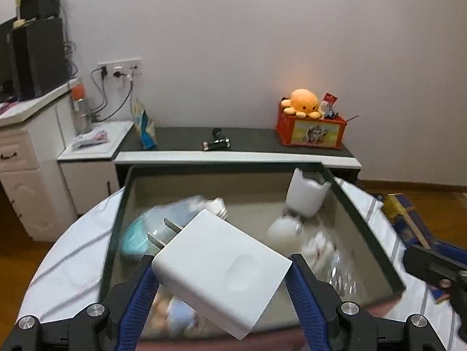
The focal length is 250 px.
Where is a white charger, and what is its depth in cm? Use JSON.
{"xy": [222, 273], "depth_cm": 9.8}
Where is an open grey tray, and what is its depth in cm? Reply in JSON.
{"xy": [369, 228], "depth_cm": 24.9}
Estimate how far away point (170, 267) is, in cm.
9.8
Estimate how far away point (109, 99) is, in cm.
122.3
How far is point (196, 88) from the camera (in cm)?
123.5
